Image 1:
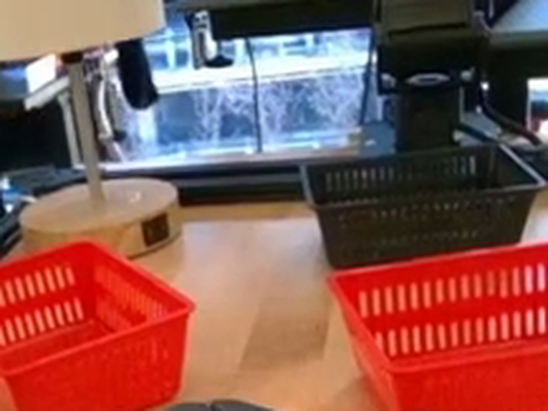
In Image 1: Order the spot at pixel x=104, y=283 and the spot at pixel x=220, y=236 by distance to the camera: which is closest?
Should be the spot at pixel x=104, y=283.
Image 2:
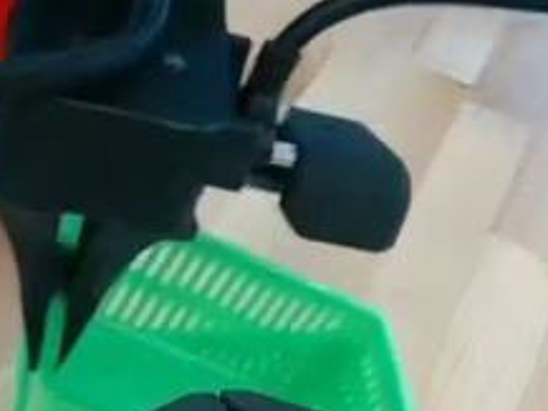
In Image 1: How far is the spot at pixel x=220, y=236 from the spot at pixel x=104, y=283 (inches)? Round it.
Looks like 8 inches.
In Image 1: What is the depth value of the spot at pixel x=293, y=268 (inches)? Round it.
The spot at pixel x=293, y=268 sits about 26 inches away.
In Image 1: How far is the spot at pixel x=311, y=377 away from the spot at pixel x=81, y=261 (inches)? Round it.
I'd say 7 inches.
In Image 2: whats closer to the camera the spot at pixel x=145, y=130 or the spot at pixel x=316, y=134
The spot at pixel x=145, y=130 is closer to the camera.
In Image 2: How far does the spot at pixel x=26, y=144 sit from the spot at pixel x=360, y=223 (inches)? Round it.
I get 4 inches.
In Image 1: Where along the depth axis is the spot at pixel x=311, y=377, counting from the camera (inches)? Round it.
The depth is 19 inches.
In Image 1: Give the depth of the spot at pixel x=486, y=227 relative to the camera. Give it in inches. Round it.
Somewhere near 24 inches.
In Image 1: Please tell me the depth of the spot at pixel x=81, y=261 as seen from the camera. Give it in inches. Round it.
About 22 inches from the camera.
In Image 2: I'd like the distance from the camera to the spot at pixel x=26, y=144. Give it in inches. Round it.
About 7 inches.
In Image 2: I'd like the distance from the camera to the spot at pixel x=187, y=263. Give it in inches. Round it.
The spot at pixel x=187, y=263 sits about 13 inches away.
